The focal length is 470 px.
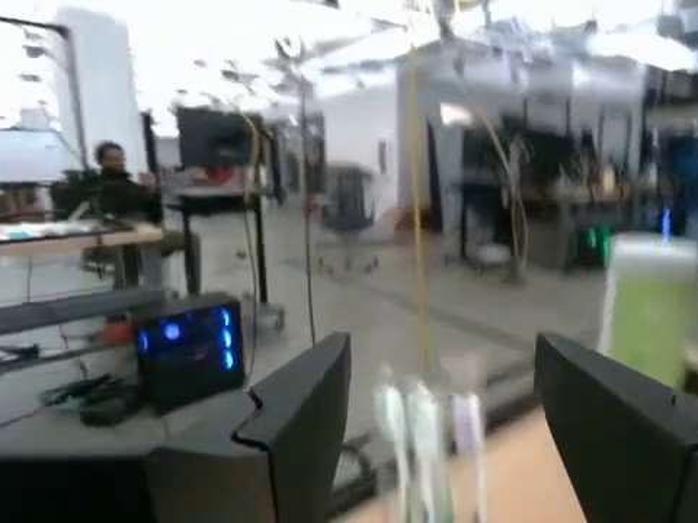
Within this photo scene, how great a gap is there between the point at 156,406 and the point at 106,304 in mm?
535

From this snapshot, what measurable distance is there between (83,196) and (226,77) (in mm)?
2227

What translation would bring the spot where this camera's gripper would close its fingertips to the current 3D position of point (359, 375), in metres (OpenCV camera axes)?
(0.044, 0.615, 2.517)

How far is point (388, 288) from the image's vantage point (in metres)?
4.245

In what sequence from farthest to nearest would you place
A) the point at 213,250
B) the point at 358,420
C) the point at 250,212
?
the point at 213,250
the point at 250,212
the point at 358,420

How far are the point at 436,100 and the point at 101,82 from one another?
3.313 m

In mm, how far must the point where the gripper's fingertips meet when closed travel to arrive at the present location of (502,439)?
496

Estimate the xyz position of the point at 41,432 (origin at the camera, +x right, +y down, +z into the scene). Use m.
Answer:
(-1.356, 0.759, 2.217)

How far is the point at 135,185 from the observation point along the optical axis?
8.884ft

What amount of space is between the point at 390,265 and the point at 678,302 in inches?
179.70

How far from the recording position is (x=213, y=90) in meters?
4.354

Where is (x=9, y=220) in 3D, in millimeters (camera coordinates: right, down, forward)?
(-1684, -206, 2521)

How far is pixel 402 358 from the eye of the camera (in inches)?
110.72

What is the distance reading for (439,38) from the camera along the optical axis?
16.683 feet

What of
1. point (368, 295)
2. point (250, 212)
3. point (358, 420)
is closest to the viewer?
point (358, 420)

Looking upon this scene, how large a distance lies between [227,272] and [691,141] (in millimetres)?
4885

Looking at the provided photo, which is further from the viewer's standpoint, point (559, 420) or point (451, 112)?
point (451, 112)

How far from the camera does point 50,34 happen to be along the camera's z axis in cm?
351.2

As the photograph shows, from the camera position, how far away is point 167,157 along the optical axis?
3174 millimetres

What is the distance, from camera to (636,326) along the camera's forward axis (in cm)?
54.9

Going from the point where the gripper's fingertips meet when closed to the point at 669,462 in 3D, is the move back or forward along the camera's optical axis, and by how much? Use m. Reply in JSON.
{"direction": "back", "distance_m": 0.051}

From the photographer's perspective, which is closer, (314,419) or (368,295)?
(314,419)

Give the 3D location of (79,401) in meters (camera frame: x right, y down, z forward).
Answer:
(-1.298, 0.680, 2.404)

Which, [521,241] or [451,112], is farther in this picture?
[451,112]

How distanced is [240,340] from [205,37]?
116.74 inches

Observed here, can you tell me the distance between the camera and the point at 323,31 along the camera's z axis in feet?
15.884

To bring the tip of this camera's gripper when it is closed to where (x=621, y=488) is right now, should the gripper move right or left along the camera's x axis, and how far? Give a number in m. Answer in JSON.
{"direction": "right", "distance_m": 0.020}
